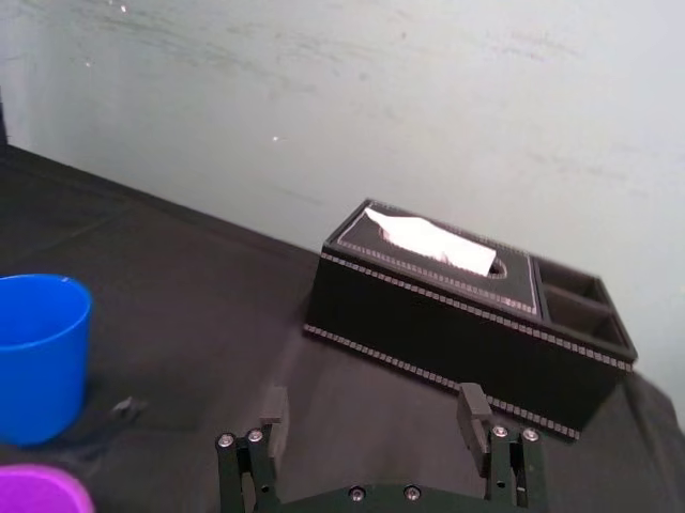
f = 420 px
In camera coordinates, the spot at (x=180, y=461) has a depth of 0.25 m.
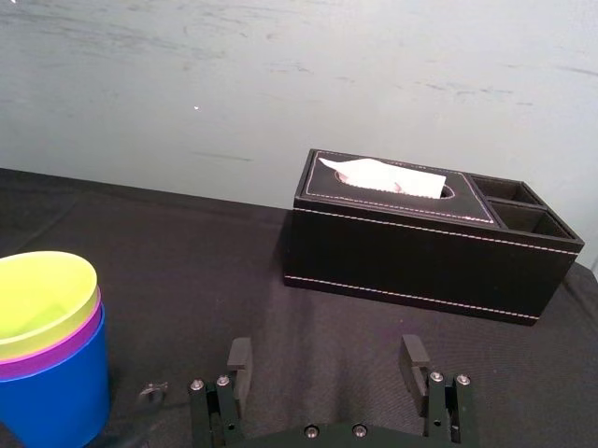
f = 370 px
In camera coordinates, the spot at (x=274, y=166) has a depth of 0.73 m.
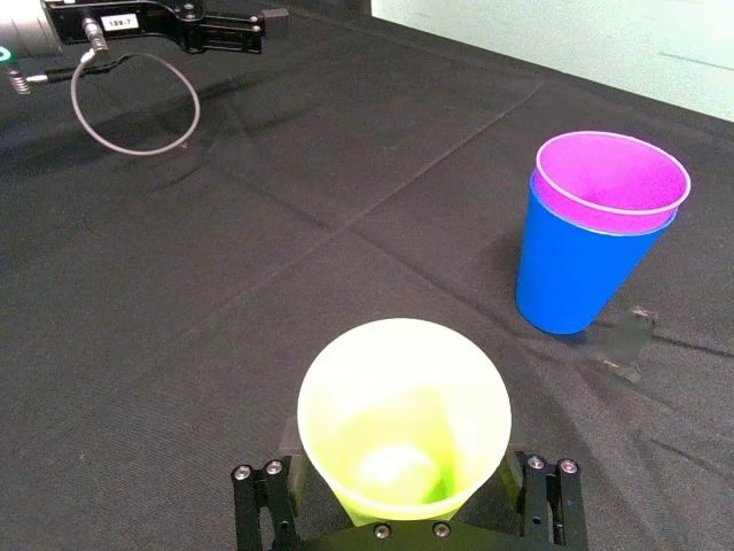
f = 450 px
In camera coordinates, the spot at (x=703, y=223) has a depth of 0.31 m.
